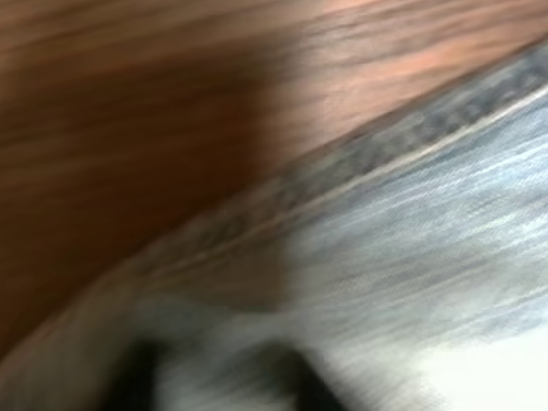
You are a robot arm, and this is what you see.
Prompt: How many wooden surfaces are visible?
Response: One

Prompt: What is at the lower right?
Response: Faded blue-grey denim fabric

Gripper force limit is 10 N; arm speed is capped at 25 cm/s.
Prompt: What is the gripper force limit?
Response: 10 N

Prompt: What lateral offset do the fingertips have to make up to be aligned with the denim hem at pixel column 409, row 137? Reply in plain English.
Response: Around 37 millimeters to the right.

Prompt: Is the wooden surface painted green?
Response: No, the wooden surface is brown.

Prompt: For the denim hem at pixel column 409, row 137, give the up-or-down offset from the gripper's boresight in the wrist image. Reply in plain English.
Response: Shift 38 millimeters up to line up.

